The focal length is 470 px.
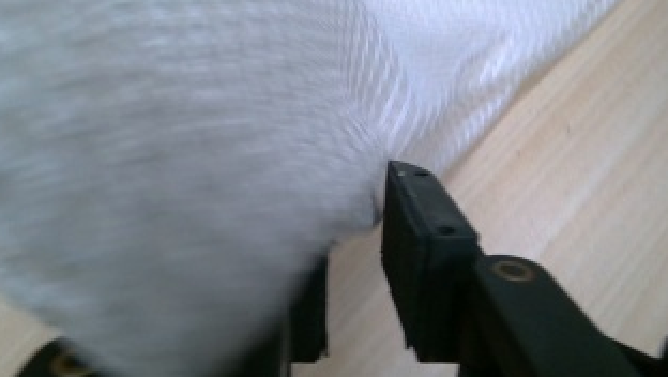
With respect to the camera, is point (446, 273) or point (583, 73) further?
point (583, 73)

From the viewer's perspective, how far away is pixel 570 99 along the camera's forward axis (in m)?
0.166

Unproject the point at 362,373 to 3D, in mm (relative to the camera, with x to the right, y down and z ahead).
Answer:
(9, 56, 138)

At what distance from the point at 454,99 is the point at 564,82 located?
5.0cm

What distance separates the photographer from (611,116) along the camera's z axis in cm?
16.6

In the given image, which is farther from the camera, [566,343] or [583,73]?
[583,73]

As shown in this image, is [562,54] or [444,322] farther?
[562,54]

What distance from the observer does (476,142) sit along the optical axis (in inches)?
6.18

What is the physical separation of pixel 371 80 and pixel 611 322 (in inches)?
4.29

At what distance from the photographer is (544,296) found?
0.065 metres

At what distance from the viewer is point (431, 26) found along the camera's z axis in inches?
6.11

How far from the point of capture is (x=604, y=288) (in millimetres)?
152

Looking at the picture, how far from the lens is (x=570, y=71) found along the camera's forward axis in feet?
0.553

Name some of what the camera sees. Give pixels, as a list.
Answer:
- cloth (191, 106)

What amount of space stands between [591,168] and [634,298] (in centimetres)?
4.5

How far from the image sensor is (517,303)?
0.063 metres

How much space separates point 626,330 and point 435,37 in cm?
11.3

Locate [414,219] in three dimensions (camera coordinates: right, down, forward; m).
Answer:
(0.014, 0.005, 0.081)
